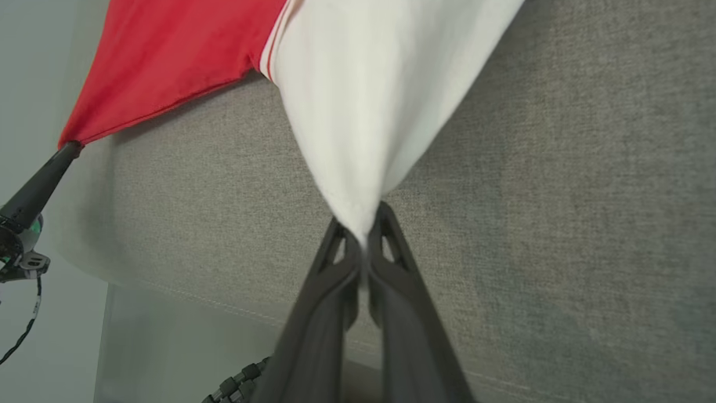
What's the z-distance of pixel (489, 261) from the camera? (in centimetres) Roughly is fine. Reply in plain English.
Pixel (489, 261) appears at a camera distance of 14cm.
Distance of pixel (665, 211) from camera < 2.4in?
no
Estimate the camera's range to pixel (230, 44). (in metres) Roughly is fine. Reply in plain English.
From the viewpoint of this photo, pixel (230, 44) is 0.23m away.
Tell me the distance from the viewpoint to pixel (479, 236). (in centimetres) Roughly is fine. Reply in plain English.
Seen from the camera, pixel (479, 236) lies at a depth of 14cm.
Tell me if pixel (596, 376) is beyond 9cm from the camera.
yes
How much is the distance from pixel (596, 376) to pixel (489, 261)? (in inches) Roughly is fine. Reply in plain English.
The segment joining pixel (596, 376) and pixel (489, 261) has a length of 2in.
